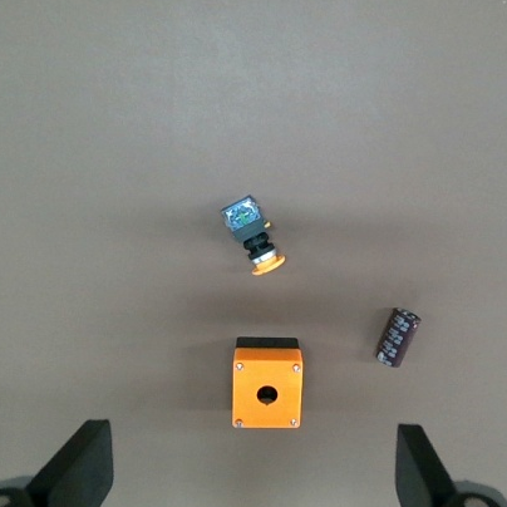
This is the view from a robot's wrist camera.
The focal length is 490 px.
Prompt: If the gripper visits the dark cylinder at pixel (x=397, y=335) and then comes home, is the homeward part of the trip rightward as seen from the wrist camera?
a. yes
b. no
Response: b.

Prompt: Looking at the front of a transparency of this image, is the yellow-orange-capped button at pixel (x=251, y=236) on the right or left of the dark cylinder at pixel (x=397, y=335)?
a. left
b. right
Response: a.

